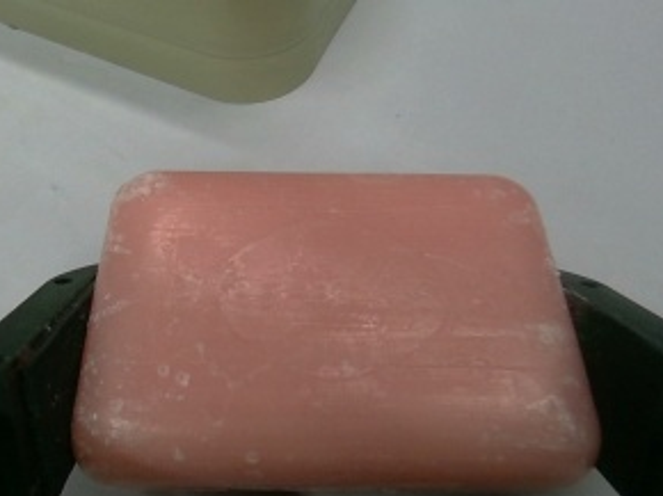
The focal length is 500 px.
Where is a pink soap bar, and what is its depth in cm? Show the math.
Position in the image: (332, 344)
Endpoints: (91, 329), (575, 334)
Size in pixels = √((575 - 91)² + (334 - 329)²) = 484 px
True size ≈ 6.9 cm
Distance = focal length × true size / size in pixels = 500 × 6.9 / 484 = 7.1 cm
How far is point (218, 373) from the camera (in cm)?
6.6
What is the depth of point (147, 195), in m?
0.081
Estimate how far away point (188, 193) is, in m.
0.081
